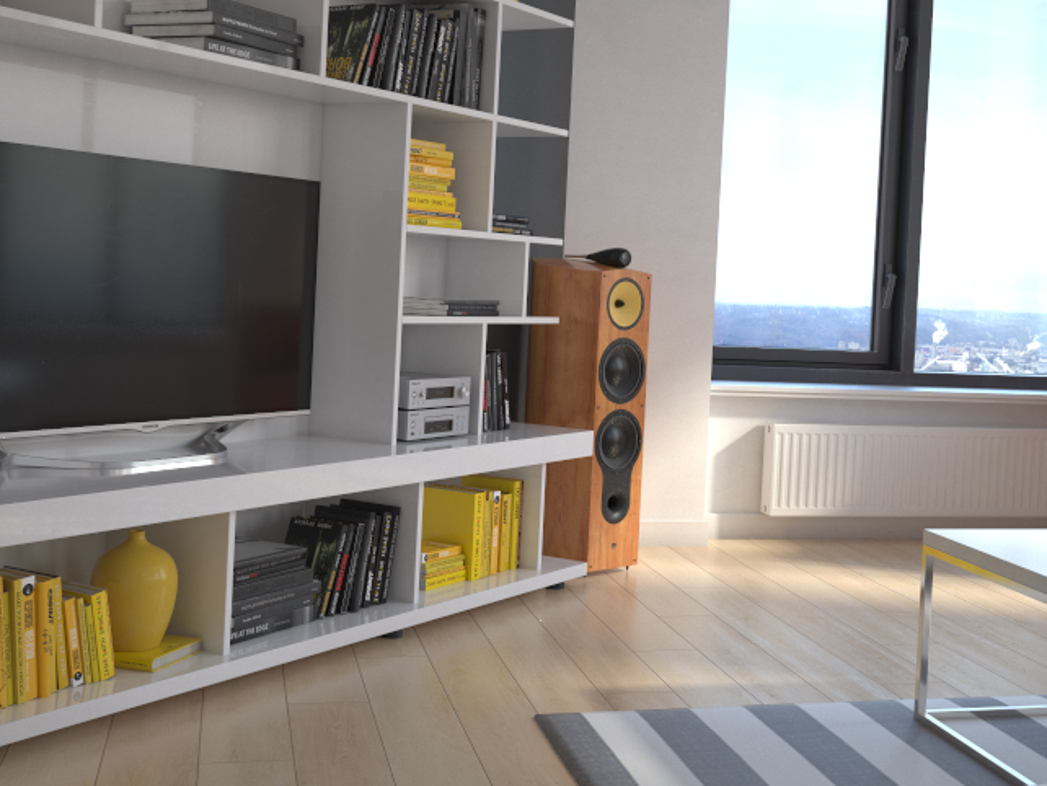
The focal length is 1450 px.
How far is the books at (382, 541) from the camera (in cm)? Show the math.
Endpoints: (371, 501), (361, 606)
Physical size ≈ 28.8 cm
Size in pixels = sqrt((371 - 361)^2 + (606 - 501)^2) = 105 px
Distance from the camera = focal length * physical size / size in pixels = 1450 * 28.8 / 105 = 397.7 cm
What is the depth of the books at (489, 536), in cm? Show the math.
Endpoints: (472, 485), (497, 572)
Physical size ≈ 27.3 cm
Size in pixels = sqrt((497 - 472)^2 + (572 - 485)^2) = 91 px
Distance from the camera = focal length * physical size / size in pixels = 1450 * 27.3 / 91 = 435.0 cm
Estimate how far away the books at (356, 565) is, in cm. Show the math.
Endpoints: (358, 511), (349, 611)
Physical size ≈ 26.6 cm
Size in pixels = sqrt((358 - 349)^2 + (611 - 511)^2) = 100 px
Distance from the camera = focal length * physical size / size in pixels = 1450 * 26.6 / 100 = 385.7 cm
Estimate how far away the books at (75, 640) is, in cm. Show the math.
Endpoints: (70, 593), (80, 682)
Physical size ≈ 18.8 cm
Size in pixels = sqrt((80 - 70)^2 + (682 - 593)^2) = 90 px
Distance from the camera = focal length * physical size / size in pixels = 1450 * 18.8 / 90 = 302.9 cm
